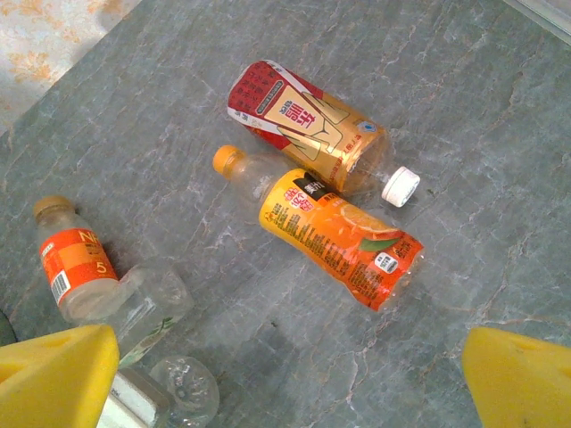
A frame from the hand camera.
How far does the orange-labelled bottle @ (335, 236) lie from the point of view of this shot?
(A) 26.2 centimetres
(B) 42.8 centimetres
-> (A)
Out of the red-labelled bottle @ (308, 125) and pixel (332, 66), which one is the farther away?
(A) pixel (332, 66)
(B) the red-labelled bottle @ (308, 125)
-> (A)
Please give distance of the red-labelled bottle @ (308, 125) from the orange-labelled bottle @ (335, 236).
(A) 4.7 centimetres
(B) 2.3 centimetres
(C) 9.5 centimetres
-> (C)
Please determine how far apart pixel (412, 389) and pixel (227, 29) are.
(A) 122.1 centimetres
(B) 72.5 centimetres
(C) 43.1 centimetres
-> (C)
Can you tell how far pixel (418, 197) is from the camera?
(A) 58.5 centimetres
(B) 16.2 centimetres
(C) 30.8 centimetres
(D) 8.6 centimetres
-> (C)
